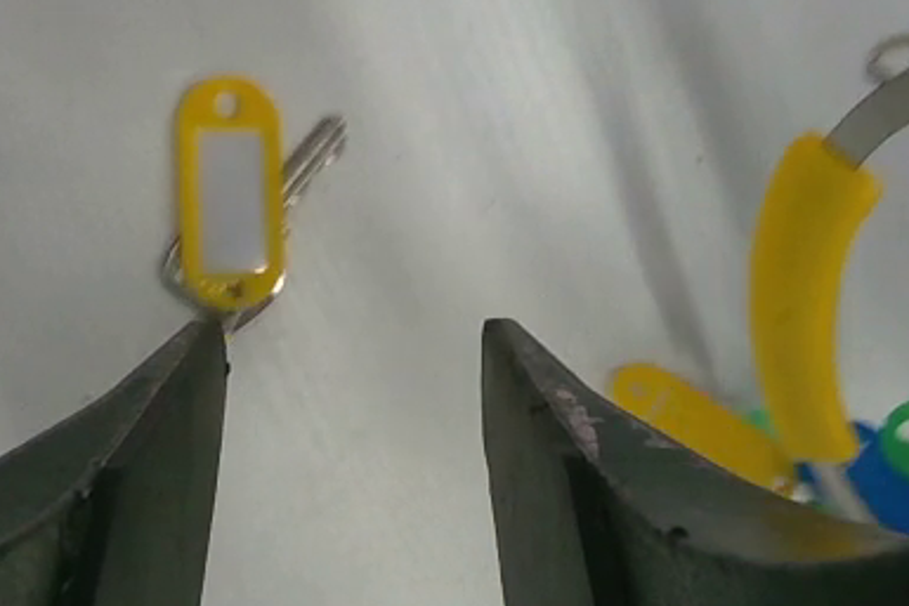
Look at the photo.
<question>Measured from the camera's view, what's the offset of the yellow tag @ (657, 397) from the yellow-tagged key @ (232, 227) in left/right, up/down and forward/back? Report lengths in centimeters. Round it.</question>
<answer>10 to the right / 4 down / 4 forward</answer>
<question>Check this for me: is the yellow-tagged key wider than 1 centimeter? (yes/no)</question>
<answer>yes</answer>
